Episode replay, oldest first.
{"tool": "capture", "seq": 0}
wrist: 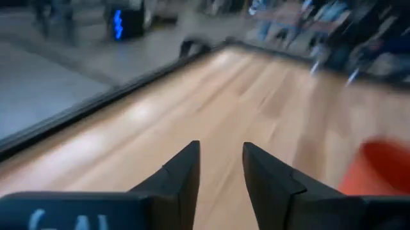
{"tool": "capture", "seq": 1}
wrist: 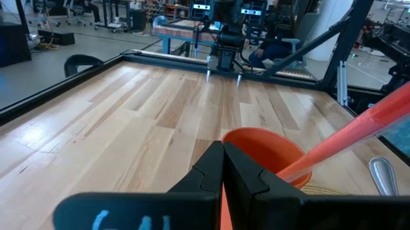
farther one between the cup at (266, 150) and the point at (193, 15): point at (193, 15)
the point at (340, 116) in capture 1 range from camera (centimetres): 56.9
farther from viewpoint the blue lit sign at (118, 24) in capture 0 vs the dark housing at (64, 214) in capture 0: blue lit sign
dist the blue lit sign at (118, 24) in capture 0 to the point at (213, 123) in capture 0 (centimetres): 359.1
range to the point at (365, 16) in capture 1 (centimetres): 59.8
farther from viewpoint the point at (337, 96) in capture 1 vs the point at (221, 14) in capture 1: point at (337, 96) in capture 1
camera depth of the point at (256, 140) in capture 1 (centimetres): 23.1
